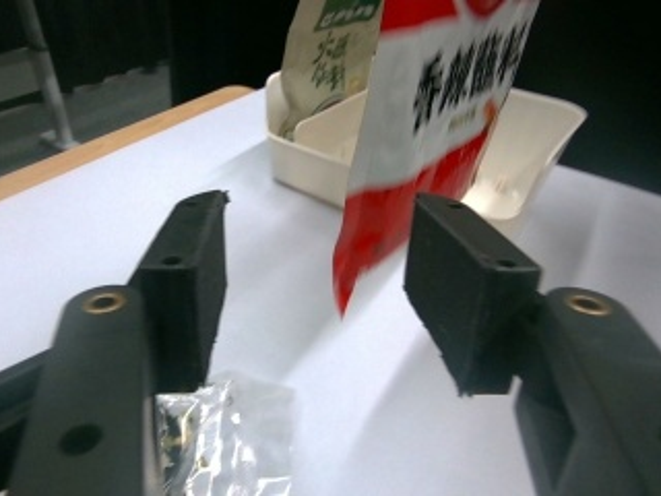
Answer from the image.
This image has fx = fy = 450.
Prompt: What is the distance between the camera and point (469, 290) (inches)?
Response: 3.4 inches

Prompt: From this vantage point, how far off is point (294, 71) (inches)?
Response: 14.5 inches

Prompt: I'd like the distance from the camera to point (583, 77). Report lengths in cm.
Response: 48.0 centimeters

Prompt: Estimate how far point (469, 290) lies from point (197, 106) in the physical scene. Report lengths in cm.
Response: 58.9 centimeters

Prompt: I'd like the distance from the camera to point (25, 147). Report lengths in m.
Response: 1.724 meters

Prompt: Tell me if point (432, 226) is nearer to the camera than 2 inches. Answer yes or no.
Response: no

